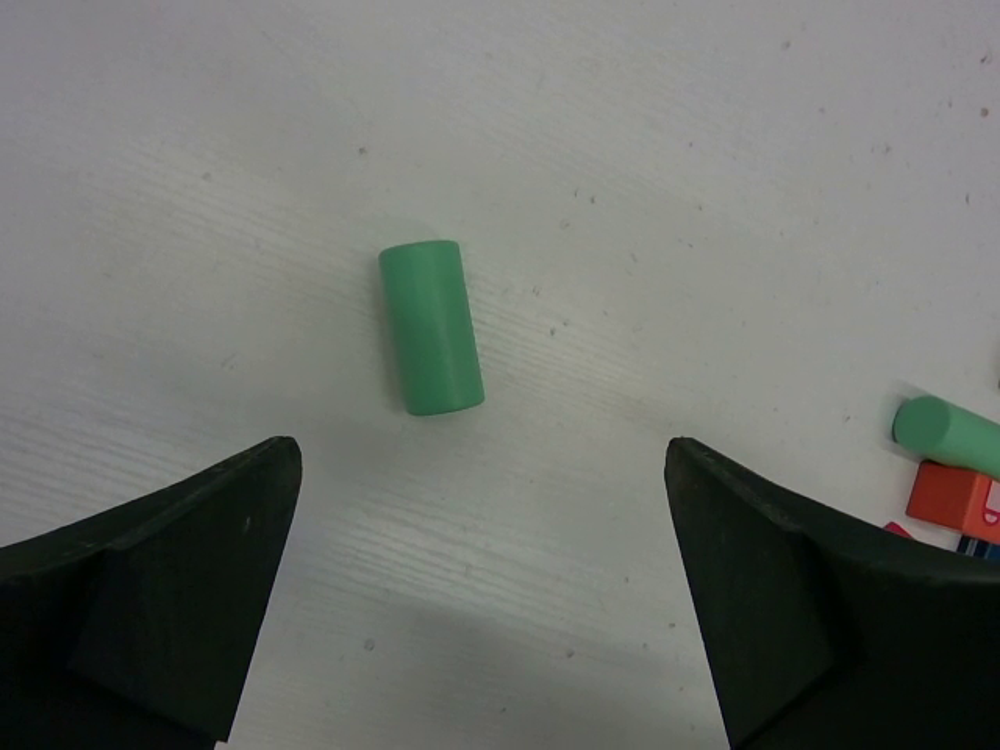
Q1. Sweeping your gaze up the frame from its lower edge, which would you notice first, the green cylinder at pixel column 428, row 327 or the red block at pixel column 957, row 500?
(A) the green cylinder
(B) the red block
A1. B

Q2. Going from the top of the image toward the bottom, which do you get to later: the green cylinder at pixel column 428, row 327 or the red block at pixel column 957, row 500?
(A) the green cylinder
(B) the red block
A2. B

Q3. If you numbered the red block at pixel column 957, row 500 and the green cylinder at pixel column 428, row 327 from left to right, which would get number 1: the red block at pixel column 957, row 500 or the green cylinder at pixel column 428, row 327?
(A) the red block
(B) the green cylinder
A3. B

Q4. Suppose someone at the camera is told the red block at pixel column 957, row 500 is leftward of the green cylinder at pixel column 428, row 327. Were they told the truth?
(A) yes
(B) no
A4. B

